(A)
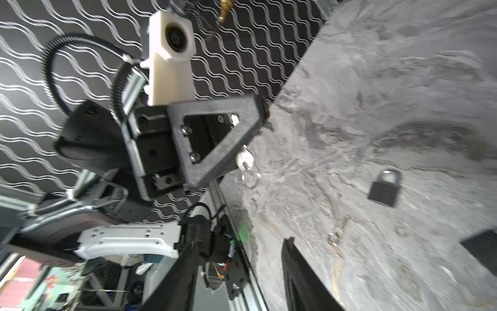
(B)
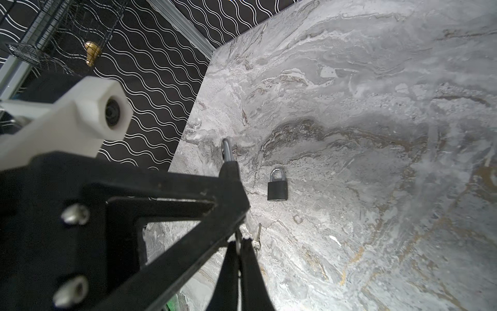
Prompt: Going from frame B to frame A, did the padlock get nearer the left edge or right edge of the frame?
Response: right edge

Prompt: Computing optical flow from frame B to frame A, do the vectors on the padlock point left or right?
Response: right

